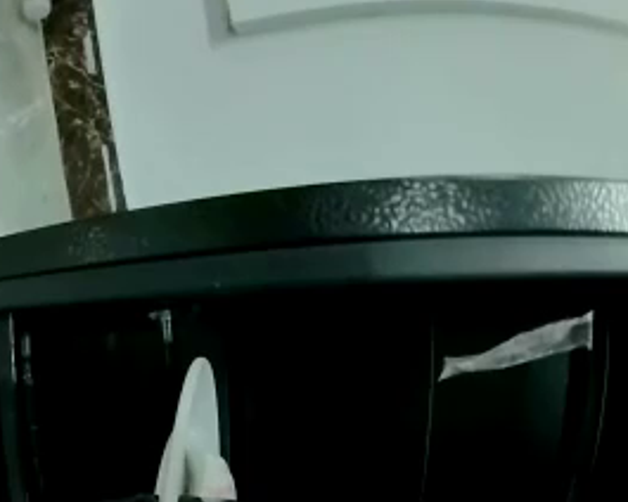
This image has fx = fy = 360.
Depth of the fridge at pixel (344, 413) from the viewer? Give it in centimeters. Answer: 37.2
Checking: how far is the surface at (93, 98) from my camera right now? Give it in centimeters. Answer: 45.0
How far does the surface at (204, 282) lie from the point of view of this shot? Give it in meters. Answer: 0.113
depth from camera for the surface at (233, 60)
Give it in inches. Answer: 18.2
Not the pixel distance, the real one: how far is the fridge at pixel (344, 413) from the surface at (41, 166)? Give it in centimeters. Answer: 50.2
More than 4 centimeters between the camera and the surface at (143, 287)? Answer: Yes
